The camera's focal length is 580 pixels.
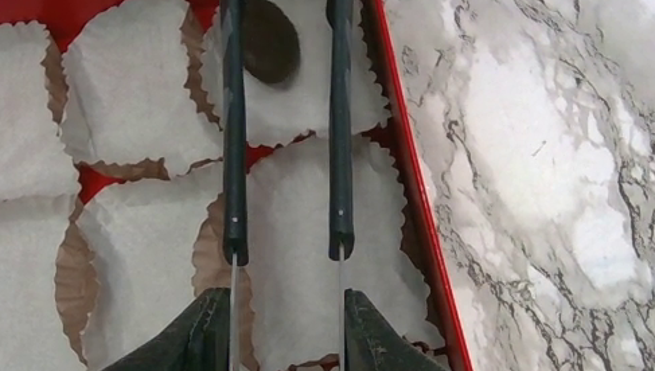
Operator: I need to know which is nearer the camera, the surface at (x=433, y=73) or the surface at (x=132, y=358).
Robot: The surface at (x=132, y=358)
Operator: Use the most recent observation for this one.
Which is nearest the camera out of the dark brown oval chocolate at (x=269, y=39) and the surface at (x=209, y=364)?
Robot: The surface at (x=209, y=364)
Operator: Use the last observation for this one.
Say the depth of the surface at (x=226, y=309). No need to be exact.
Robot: Roughly 126mm
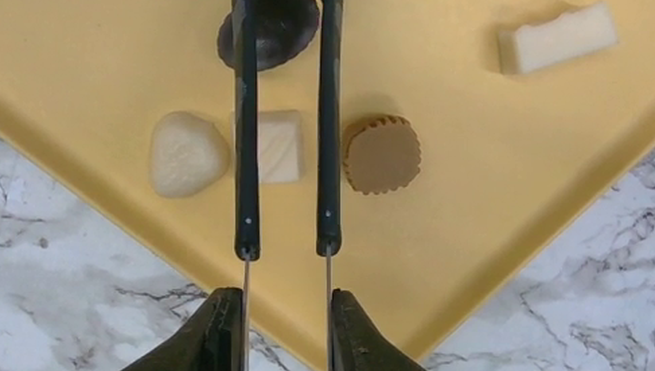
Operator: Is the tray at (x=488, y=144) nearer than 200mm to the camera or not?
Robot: No
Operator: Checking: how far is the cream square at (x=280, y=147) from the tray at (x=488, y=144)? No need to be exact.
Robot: Roughly 84mm
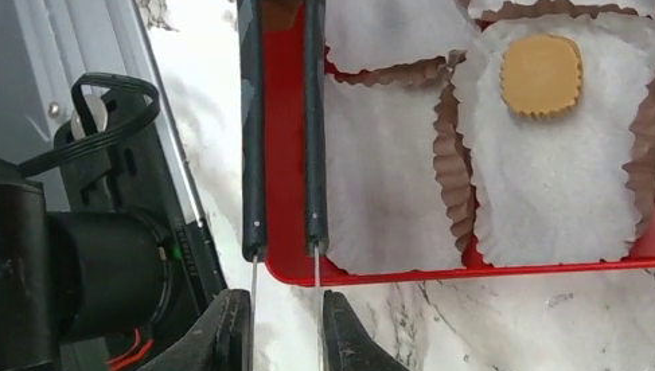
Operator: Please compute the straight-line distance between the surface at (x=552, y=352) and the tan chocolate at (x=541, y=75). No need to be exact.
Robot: Roughly 101mm
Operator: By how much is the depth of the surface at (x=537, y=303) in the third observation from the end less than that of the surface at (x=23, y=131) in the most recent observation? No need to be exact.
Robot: 148mm
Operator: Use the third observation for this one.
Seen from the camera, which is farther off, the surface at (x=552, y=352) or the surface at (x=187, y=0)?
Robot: The surface at (x=187, y=0)
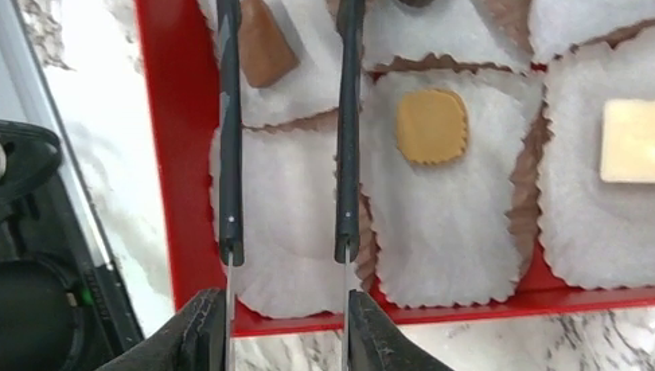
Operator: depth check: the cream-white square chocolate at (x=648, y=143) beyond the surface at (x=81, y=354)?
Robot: No
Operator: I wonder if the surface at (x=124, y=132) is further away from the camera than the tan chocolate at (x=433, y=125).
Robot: Yes
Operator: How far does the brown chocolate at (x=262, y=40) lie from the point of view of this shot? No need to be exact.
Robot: Roughly 242mm
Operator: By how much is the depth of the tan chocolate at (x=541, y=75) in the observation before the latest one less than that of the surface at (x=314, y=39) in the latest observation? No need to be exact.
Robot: 41mm
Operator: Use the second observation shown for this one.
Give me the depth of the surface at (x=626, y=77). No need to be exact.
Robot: Roughly 232mm
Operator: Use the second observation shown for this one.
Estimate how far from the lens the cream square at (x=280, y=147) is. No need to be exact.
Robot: Roughly 215mm
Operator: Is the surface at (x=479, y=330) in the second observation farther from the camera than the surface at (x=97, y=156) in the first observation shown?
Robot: Yes
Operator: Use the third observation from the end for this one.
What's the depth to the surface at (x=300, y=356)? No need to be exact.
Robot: Roughly 247mm
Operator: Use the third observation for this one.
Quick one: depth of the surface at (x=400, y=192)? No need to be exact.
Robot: Roughly 240mm
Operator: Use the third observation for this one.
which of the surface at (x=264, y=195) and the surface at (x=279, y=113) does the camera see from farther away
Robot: The surface at (x=279, y=113)
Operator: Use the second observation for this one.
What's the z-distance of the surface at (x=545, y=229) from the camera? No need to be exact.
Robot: Roughly 242mm
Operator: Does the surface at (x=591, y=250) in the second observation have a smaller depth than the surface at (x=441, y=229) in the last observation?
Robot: No
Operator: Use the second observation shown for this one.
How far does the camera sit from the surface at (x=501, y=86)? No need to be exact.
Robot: Roughly 230mm
